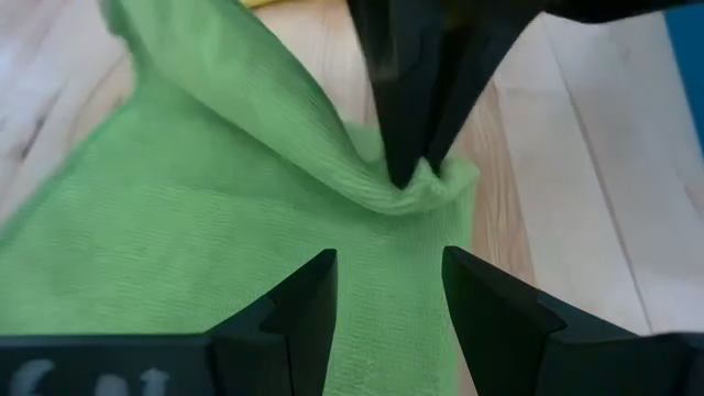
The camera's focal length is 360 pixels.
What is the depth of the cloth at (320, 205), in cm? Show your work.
Physical span ≈ 20.5 cm
Opposite edges: (70, 158), (469, 233)
Span in pixels = √((469 - 70)² + (233 - 158)²) = 406 px
Depth = focal length · physical span / span in pixels = 360 · 20.5 / 406 = 18.2 cm
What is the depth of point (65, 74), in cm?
21.5
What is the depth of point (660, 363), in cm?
3.8
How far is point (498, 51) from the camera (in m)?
0.107
